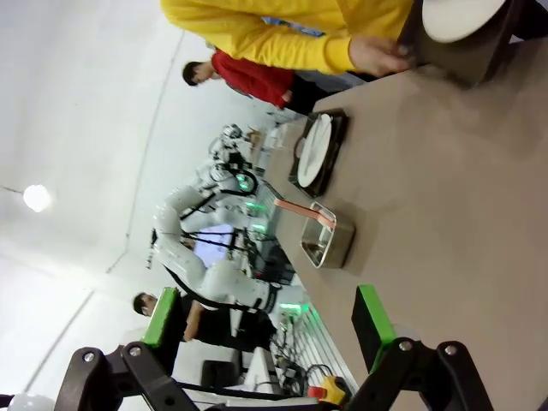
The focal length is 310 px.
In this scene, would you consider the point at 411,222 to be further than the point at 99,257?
No

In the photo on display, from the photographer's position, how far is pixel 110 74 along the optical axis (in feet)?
12.240

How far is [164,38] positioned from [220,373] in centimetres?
443.9

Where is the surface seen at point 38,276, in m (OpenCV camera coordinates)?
(-3.015, 0.820, 3.095)

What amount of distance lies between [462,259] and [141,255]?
499.3cm

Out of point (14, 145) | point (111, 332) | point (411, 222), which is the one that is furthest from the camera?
point (14, 145)

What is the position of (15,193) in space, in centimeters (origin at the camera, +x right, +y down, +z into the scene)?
(-395.8, -28.8, 355.3)

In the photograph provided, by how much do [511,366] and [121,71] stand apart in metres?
4.844

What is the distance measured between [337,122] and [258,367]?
1.156 meters

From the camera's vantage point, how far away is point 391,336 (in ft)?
0.325

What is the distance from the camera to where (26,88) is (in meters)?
3.201

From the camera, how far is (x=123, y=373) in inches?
3.44

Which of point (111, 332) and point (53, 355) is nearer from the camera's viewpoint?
point (53, 355)

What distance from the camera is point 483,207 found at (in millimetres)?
341

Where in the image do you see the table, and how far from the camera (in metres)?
(445, 215), 0.411 metres

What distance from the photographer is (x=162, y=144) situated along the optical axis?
4346 mm

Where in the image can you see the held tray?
(467, 38)

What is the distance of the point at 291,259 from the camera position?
1.039 meters

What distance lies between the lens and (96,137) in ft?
12.884
